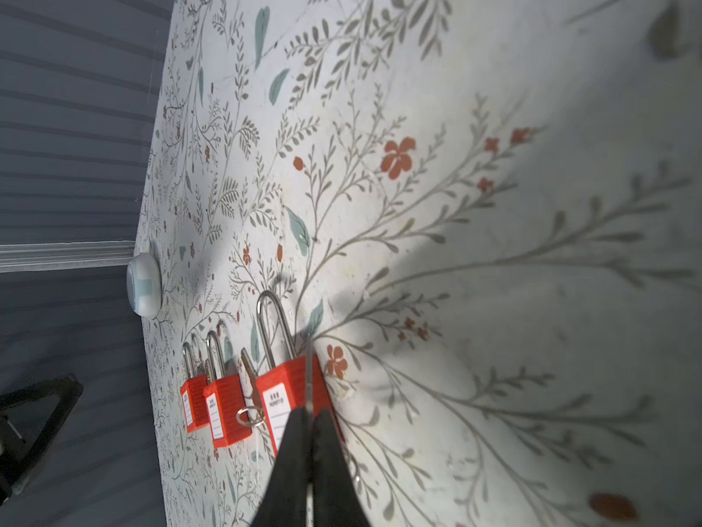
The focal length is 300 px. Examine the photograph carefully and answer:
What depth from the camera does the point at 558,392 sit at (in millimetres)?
82

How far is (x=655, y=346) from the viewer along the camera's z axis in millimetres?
70

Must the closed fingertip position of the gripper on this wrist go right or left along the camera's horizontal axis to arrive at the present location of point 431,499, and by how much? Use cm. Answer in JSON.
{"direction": "right", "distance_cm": 4.2}

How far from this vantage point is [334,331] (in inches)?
5.61

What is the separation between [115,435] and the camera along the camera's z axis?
1.964ft

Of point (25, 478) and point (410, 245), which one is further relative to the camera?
point (25, 478)

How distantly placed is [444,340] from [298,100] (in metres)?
0.127

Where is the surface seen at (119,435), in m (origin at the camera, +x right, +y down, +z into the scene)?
(-0.518, 0.361, 0.603)

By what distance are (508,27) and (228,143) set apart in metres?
0.194

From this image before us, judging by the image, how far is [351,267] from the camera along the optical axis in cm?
13.1

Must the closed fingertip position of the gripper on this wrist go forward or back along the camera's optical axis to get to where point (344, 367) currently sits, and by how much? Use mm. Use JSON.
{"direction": "forward", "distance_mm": 46}

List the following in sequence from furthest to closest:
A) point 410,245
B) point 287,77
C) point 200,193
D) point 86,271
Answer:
point 86,271
point 200,193
point 287,77
point 410,245

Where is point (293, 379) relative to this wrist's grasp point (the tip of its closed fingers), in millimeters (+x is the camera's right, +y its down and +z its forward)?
(-15, 3, 46)

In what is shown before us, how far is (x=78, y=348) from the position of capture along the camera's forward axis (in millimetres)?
608

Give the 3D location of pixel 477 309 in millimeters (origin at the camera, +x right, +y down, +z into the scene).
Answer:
(37, 13, 94)

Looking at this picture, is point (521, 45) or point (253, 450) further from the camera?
point (253, 450)

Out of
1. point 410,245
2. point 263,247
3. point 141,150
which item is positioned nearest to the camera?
point 410,245

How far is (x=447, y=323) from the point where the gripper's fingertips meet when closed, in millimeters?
54

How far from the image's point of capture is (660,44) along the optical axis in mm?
65

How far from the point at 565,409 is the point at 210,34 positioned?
310 millimetres

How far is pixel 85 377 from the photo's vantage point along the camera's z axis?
60.0cm

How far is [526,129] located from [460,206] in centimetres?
2.4

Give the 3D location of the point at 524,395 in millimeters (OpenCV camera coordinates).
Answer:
(46, 33, 87)

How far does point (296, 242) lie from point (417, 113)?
8.6cm

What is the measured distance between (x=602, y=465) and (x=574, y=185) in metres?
0.061

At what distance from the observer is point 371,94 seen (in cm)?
11.6
